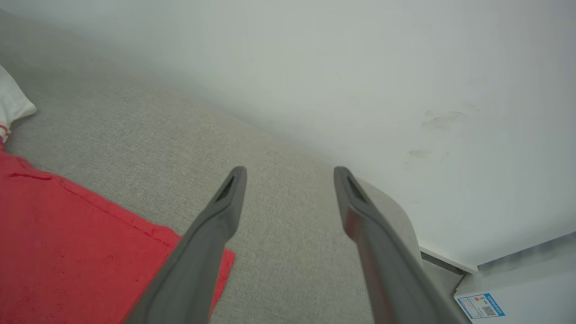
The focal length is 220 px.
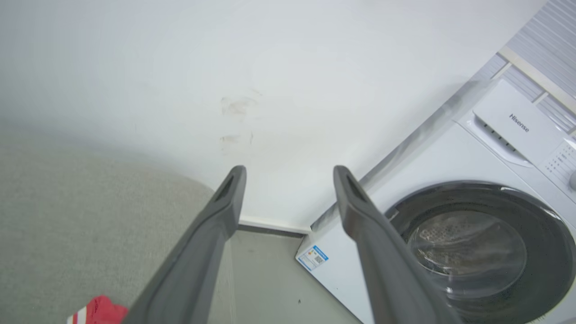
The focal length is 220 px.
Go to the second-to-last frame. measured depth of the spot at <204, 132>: 340 millimeters
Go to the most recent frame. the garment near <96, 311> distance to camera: 195 millimeters
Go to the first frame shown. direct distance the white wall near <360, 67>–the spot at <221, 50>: 293 millimeters
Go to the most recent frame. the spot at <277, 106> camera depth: 551 millimeters
